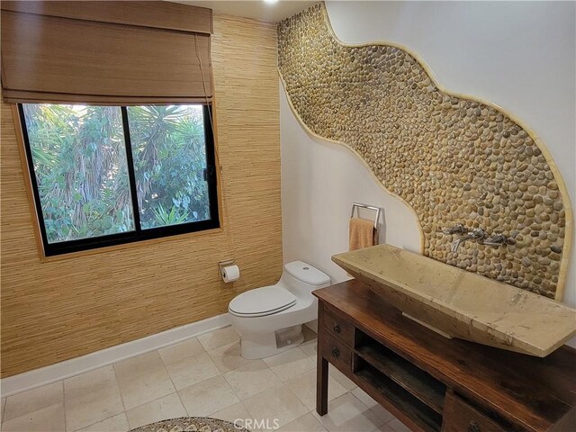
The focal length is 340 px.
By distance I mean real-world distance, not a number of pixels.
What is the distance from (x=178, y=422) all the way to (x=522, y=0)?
2545 mm

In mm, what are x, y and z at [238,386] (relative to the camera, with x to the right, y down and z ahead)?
(-313, 1088, 2189)

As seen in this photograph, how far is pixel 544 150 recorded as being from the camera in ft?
4.23

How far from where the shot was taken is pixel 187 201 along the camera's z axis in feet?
8.63

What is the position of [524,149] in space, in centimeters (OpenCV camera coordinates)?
(93, -26, 135)

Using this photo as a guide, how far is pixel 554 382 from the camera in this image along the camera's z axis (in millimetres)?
1132

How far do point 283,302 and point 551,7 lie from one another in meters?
2.01

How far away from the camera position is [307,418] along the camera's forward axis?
1.94m

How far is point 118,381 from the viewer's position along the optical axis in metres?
2.27

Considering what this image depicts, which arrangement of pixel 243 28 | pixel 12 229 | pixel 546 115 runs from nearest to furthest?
pixel 546 115 → pixel 12 229 → pixel 243 28

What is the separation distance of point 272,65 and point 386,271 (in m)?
1.83

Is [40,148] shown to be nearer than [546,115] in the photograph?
No

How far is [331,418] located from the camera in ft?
6.35

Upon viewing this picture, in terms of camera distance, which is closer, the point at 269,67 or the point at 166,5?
the point at 166,5

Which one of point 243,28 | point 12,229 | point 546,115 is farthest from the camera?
point 243,28

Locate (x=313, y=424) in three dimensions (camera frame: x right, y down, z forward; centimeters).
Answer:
(14, 115, 190)

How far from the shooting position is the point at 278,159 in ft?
9.41

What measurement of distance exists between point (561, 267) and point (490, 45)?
924mm

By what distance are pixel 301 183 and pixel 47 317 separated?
76.0 inches

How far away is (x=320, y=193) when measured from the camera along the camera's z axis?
247cm

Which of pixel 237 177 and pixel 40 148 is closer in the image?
pixel 40 148

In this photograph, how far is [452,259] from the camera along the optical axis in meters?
1.67

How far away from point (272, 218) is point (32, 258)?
5.50 feet
